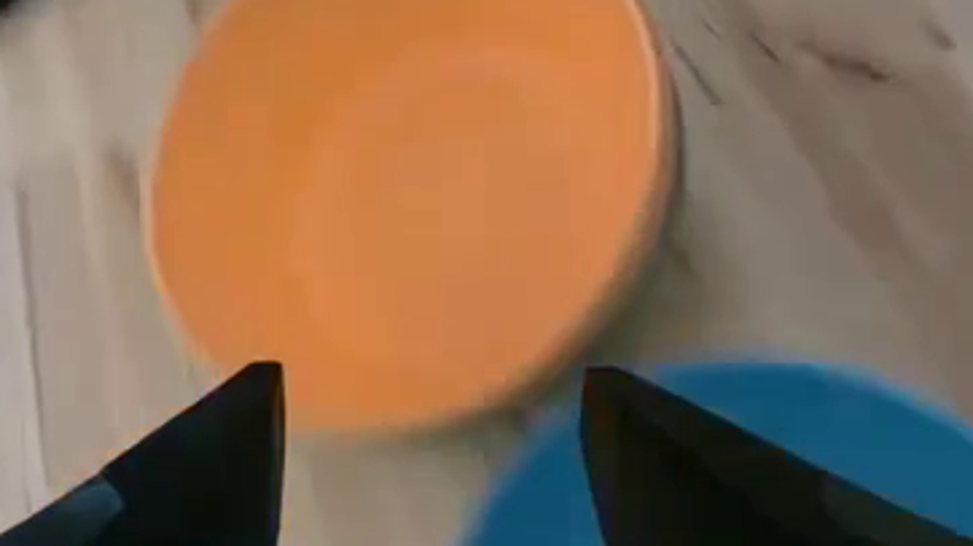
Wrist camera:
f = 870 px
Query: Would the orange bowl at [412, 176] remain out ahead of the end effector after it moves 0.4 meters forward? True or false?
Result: False
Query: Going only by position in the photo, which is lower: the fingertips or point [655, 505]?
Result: Point [655, 505]
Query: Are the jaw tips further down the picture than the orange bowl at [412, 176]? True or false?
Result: True
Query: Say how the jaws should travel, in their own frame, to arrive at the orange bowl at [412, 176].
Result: 0.007 meters to the right, 0.023 meters down, 0.199 meters forward
